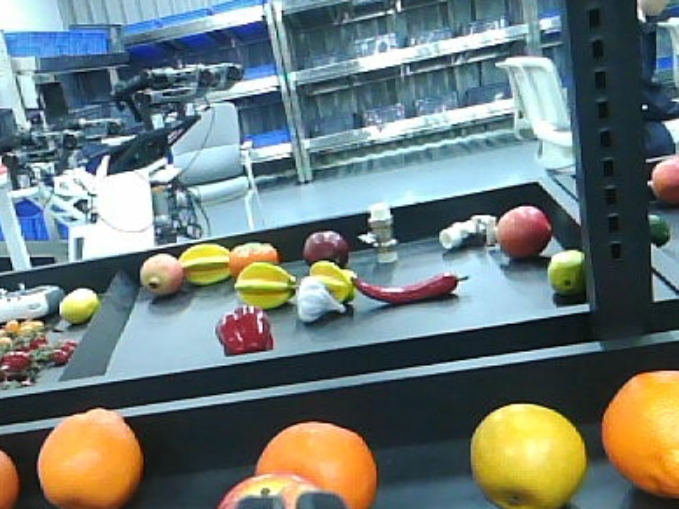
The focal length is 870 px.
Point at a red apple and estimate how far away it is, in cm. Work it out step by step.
Pixel: (522, 228)
Edge pixels: (498, 236), (550, 227)
Size in pixels = sqrt((550 - 498)^2 + (236 - 227)^2) = 53 px
Actual size: about 7.5 cm
Depth = focal length * actual size / size in pixels = 870 * 7.5 / 53 = 123.1 cm
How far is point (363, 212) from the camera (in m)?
1.57
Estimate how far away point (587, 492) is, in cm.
69.1
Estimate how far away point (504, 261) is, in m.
1.37
